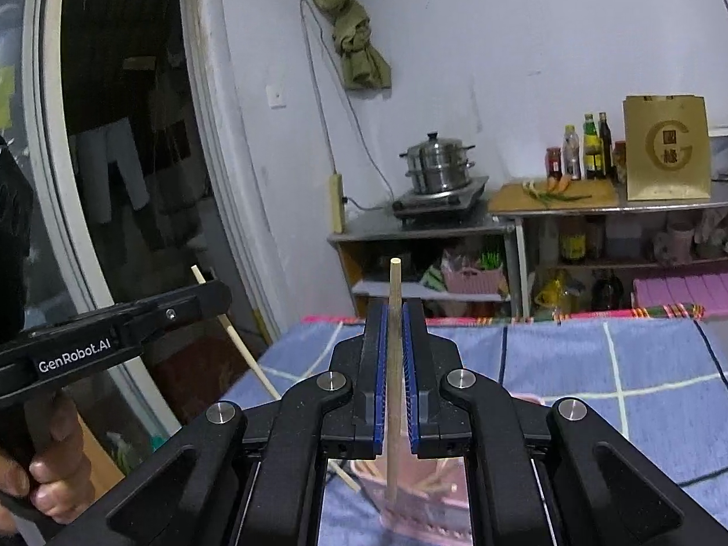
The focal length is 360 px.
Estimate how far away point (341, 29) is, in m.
1.496
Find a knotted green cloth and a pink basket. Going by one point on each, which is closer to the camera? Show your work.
Knotted green cloth: pixel (365, 69), depth ≈ 157.3 cm
Pink basket: pixel (462, 282), depth ≈ 126.9 cm
Compare the depths: 126.9 < 157.3
Closer to the camera: pink basket
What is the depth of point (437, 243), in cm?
143.5
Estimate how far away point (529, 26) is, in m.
1.274
